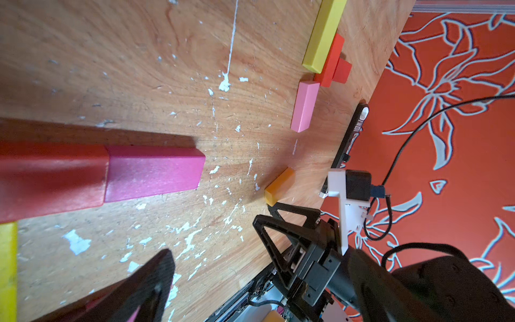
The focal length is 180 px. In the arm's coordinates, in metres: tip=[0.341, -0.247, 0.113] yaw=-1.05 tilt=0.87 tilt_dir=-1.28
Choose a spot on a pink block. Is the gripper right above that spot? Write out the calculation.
Pink block: at (147, 170)
Going straight down, the gripper lands at: (183, 184)
Offset right in the picture ≈ -0.017 m
Offset up in the picture ≈ 0.024 m
Picture right, in the arm's axes = (cos(yaw), sin(yaw)) = (cos(-1.05), sin(-1.05)) = (0.498, -0.867)
Picture up, in the arm's axes = (-sin(yaw), cos(yaw)) = (0.867, 0.498)
Move = offset right × picture right + offset up × picture up = -0.017 × (0.498, -0.867) + 0.024 × (0.867, 0.498) = (0.012, 0.027) m
Goal = tip + move = (0.341, -0.247) + (0.012, 0.027) = (0.353, -0.220) m
Distance to move = √(0.012² + 0.027²) = 0.030 m
Lined up (within 0.02 m)? 0.030 ≥ 0.02, so no
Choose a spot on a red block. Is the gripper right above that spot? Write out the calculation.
Red block: at (52, 176)
Going straight down, the gripper lands at: (183, 184)
Offset right in the picture ≈ -0.052 m
Offset up in the picture ≈ 0.042 m
Picture right, in the arm's axes = (cos(yaw), sin(yaw)) = (cos(-1.05), sin(-1.05)) = (0.498, -0.867)
Picture up, in the arm's axes = (-sin(yaw), cos(yaw)) = (0.867, 0.498)
Move = offset right × picture right + offset up × picture up = -0.052 × (0.498, -0.867) + 0.042 × (0.867, 0.498) = (0.011, 0.066) m
Goal = tip + move = (0.341, -0.247) + (0.011, 0.066) = (0.352, -0.181) m
Distance to move = √(0.011² + 0.066²) = 0.067 m
Lined up (within 0.02 m)? 0.067 ≥ 0.02, so no
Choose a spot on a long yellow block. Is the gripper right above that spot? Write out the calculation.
Long yellow block: at (315, 59)
Going straight down, the gripper lands at: (183, 184)
Offset right in the picture ≈ 0.177 m
Offset up in the picture ≈ 0.056 m
Picture right, in the arm's axes = (cos(yaw), sin(yaw)) = (cos(-1.05), sin(-1.05)) = (0.498, -0.867)
Picture up, in the arm's axes = (-sin(yaw), cos(yaw)) = (0.867, 0.498)
Move = offset right × picture right + offset up × picture up = 0.177 × (0.498, -0.867) + 0.056 × (0.867, 0.498) = (0.137, -0.126) m
Goal = tip + move = (0.341, -0.247) + (0.137, -0.126) = (0.478, -0.373) m
Distance to move = √(0.137² + (-0.126)²) = 0.186 m
Lined up (within 0.02 m)? 0.186 ≥ 0.02, so no
